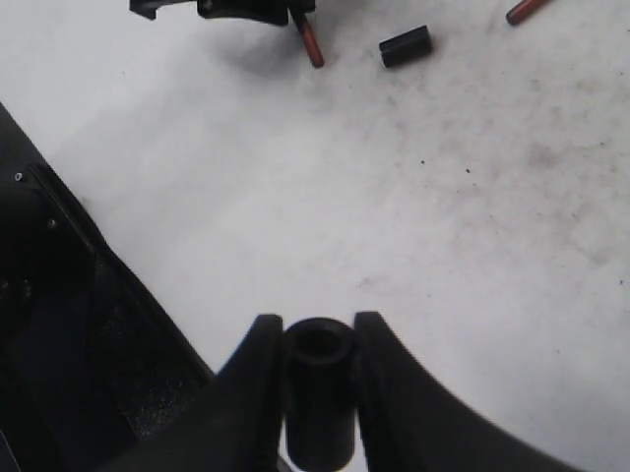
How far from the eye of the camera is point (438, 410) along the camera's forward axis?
75mm

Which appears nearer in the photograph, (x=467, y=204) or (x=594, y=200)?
(x=594, y=200)

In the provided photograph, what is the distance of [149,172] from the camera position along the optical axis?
41.0 centimetres

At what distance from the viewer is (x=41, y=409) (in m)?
0.397

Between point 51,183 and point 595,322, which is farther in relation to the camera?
point 51,183

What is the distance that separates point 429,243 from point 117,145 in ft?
0.949

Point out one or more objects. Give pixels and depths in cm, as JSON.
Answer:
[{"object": "sleeve", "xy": [319, 397], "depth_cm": 10.5}]

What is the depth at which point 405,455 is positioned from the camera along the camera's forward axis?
0.065m

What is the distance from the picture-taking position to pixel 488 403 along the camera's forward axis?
0.273 m

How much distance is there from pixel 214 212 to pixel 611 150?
0.267m

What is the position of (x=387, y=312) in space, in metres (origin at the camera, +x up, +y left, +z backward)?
(-0.061, -0.045, -0.306)

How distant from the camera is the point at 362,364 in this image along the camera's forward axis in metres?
0.101

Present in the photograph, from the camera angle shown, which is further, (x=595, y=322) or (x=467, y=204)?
(x=467, y=204)

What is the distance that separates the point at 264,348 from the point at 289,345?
0.036 ft

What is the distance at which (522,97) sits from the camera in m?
0.299

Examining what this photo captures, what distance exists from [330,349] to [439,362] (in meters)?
0.198

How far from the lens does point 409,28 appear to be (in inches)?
13.40

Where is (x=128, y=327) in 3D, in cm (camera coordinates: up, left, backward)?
(-8.8, 14.6, -37.7)
